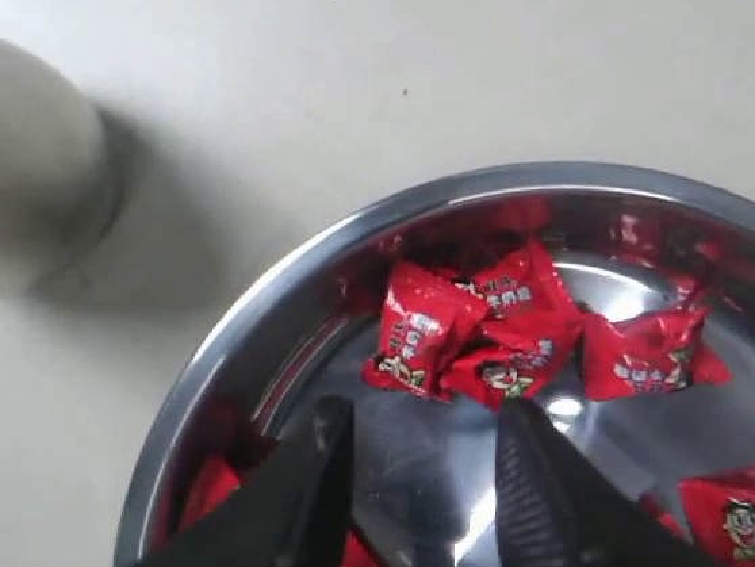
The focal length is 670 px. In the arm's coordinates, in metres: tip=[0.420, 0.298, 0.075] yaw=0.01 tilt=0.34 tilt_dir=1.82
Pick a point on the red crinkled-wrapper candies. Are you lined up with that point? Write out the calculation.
Red crinkled-wrapper candies: pixel (508, 328)
Where the gripper would land: (445, 371)
Gap right in the image ≈ 0.018 m
Gap up in the image ≈ 0.013 m
Image right, in the arm's axes = (cos(yaw), sin(yaw)) = (cos(0.01), sin(0.01)) = (1.000, 0.010)
Image up, in the arm's axes = (-sin(yaw), cos(yaw)) = (-0.010, 1.000)
Move = gap right × image right + gap up × image up = 0.018 × (1.000, 0.010) + 0.013 × (-0.010, 1.000) = (0.018, 0.013) m
New position = tip + move = (0.420, 0.298) + (0.018, 0.013) = (0.438, 0.311) m
Length of the move = √(0.018² + 0.013²) = 0.022 m
Lined up (within 0.02 m)? 0.022 ≥ 0.02, so no
